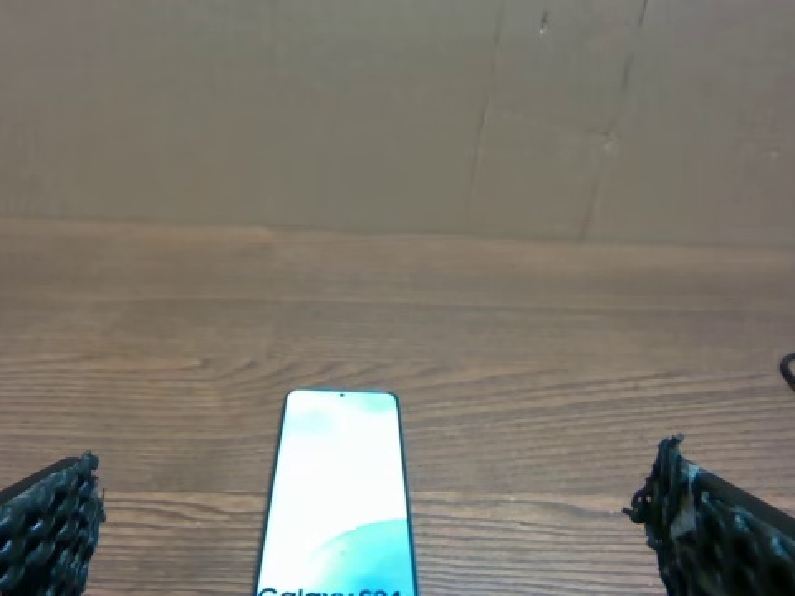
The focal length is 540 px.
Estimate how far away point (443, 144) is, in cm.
57.3
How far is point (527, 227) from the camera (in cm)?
62.5
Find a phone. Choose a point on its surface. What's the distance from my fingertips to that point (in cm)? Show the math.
Where the fingertips would meet: pixel (352, 489), depth ≈ 9.5 cm
Phone: pixel (340, 545), depth ≈ 26.1 cm
Ahead = object depth - fingertip depth = 26.1 - 9.5 = 16.6 cm
Right of the fingertips ≈ -0.8 cm
Down from the fingertips ≈ 8.6 cm
Straight-line distance = √(ahead² + right² + down²) = √(16.6² + (-0.8)² + 8.6²) = 18.7 cm
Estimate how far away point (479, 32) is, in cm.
52.0
